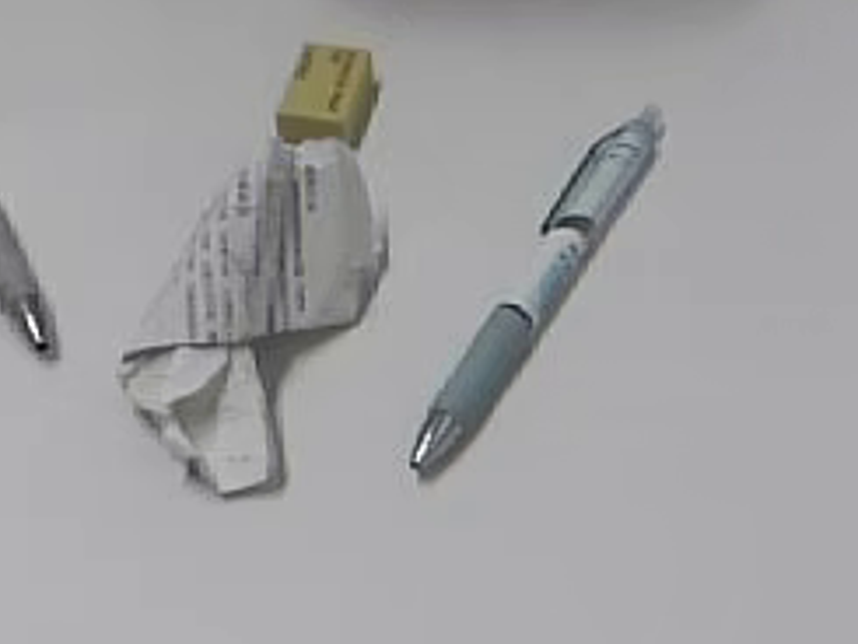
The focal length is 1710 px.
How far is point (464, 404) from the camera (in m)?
0.420
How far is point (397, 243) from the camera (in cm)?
46.6
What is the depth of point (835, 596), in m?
0.397
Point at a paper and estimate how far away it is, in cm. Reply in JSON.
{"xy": [288, 250], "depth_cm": 43.0}
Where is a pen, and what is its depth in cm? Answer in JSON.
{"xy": [614, 169], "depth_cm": 47.4}
